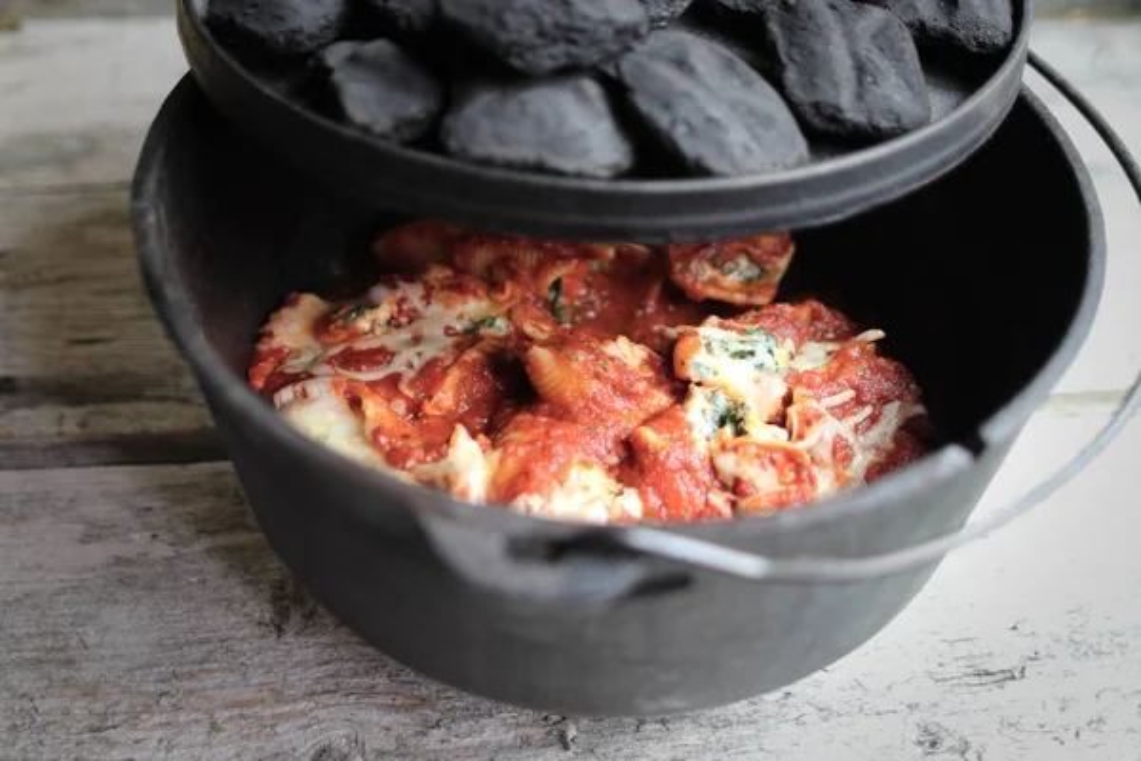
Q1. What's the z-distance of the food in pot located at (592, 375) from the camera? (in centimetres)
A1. 56.1 cm

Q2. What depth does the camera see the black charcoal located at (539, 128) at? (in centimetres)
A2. 44.4 cm

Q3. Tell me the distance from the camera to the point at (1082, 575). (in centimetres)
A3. 60.0 cm

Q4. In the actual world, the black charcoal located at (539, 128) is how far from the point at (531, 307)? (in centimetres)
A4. 18.2 cm

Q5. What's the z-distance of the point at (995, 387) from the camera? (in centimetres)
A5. 58.4 cm

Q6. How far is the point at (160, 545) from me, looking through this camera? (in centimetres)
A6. 60.3 cm

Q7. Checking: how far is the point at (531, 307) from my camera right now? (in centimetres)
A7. 62.1 cm

